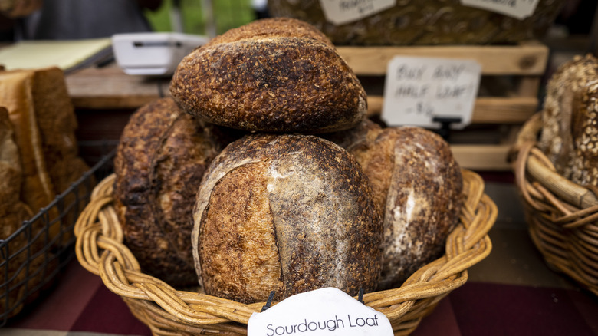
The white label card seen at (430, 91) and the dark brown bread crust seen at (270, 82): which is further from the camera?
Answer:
the white label card
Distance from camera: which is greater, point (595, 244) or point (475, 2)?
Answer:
point (475, 2)
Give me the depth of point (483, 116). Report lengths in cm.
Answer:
about 91.4 centimeters
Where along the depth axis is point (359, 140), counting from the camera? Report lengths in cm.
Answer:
about 62.4 centimeters
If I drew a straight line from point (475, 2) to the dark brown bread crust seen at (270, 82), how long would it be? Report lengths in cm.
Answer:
about 47.6 centimeters
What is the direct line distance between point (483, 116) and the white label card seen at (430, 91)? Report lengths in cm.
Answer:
about 12.4 centimeters
